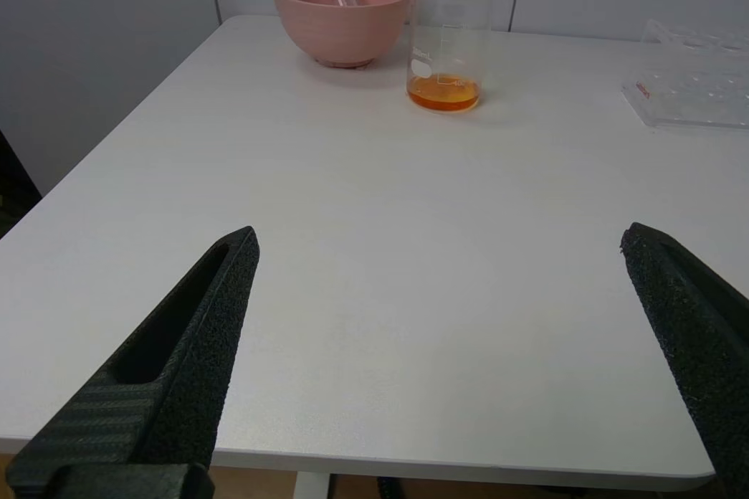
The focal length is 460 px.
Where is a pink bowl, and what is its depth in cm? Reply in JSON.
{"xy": [345, 34], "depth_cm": 46.5}
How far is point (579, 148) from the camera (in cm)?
40.9
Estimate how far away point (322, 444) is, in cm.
21.3
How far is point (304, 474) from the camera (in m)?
0.213
